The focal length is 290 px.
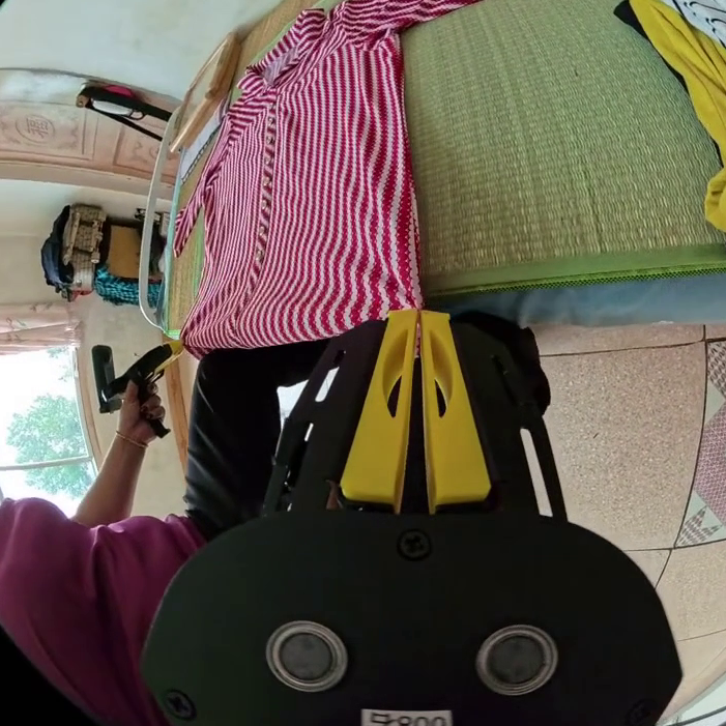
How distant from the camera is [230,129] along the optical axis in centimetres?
55.8

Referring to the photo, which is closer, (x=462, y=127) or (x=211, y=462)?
(x=462, y=127)

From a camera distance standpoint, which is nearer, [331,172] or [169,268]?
[331,172]

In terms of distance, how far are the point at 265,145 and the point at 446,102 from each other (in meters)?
0.385

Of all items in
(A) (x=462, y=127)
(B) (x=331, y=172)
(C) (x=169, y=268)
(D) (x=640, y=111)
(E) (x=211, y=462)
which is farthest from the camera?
(C) (x=169, y=268)

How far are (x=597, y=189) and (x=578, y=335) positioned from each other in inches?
23.59

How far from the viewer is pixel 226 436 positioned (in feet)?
1.627

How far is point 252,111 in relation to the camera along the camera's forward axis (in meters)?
0.488

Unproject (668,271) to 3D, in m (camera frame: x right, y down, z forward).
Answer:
(0.213, -0.057, 0.123)

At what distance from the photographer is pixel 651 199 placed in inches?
4.67

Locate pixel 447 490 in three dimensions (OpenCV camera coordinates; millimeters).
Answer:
(19, 30, 63)

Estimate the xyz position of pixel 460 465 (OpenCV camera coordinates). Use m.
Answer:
(0.023, 0.026, 0.067)

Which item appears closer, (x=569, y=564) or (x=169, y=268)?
(x=569, y=564)

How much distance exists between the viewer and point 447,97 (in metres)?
0.217

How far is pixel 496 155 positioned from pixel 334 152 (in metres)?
0.228

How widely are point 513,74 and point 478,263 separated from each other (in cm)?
20.8

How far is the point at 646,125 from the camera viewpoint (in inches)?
4.03

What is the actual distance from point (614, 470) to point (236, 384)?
94.0cm

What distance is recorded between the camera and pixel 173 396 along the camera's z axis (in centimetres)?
300.3

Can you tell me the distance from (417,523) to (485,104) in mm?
330

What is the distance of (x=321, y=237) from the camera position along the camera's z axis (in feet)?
1.145

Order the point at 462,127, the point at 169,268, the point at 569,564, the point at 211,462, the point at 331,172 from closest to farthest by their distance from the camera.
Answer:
the point at 569,564, the point at 462,127, the point at 331,172, the point at 211,462, the point at 169,268

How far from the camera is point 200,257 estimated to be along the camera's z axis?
0.678 m
